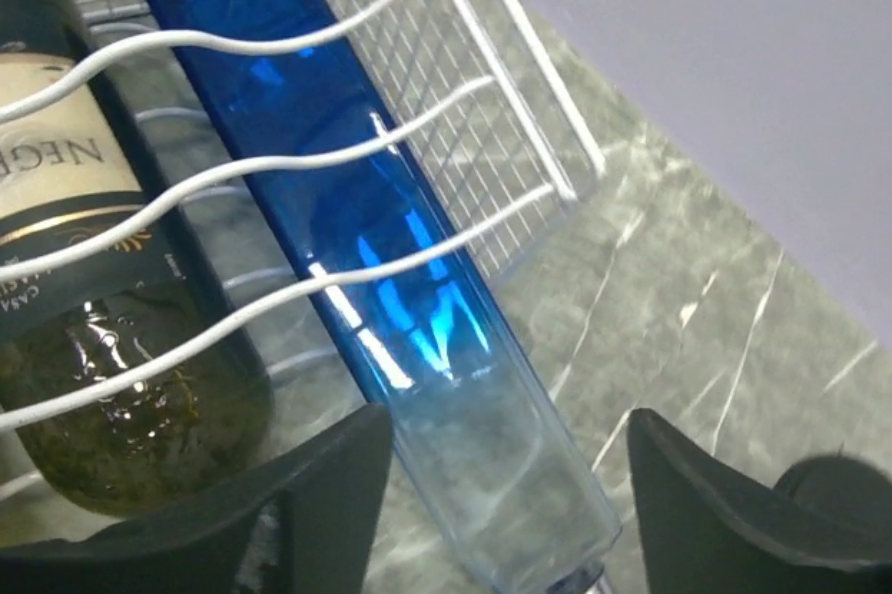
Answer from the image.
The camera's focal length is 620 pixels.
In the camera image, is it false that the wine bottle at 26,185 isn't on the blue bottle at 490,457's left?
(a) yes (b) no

(a)

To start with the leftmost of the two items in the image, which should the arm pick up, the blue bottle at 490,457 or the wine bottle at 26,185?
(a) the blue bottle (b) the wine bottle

(b)

